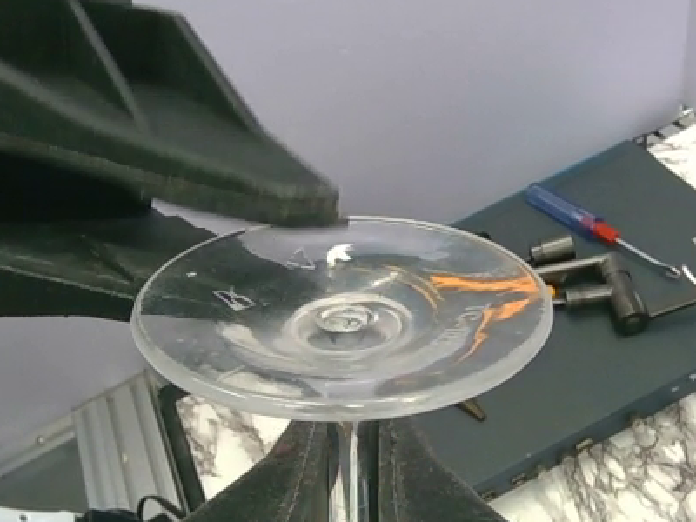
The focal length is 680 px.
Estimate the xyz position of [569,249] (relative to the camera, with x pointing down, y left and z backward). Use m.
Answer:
(-0.011, -0.212, -0.644)

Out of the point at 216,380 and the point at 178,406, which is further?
the point at 178,406

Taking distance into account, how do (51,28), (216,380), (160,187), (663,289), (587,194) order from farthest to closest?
(587,194) → (663,289) → (51,28) → (160,187) → (216,380)

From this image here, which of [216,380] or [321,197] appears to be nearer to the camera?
[216,380]

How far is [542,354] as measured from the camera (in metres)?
0.60

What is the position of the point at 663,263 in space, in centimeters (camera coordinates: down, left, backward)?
(0.2, -29.6, -62.4)

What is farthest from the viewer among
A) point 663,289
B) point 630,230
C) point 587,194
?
point 587,194

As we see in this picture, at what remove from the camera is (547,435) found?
0.55 m

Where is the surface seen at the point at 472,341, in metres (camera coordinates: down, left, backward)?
(0.013, -0.020, -0.109)

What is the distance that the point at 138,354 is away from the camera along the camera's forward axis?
0.78 metres

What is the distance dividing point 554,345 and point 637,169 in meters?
0.25

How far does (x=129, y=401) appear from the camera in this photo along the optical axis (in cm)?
76.8

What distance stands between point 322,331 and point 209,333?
0.02 m

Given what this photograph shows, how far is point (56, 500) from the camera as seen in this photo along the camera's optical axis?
0.70 metres

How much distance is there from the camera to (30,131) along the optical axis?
0.398 feet

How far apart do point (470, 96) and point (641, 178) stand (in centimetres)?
20.1

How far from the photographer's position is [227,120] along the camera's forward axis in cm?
14.6

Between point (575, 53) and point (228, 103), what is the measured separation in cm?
70.1

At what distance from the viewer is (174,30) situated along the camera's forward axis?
0.16 m

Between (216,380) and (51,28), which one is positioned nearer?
(216,380)

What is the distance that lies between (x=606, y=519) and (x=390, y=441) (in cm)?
49.4

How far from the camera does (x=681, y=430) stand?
22.00 inches

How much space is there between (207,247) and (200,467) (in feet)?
1.94
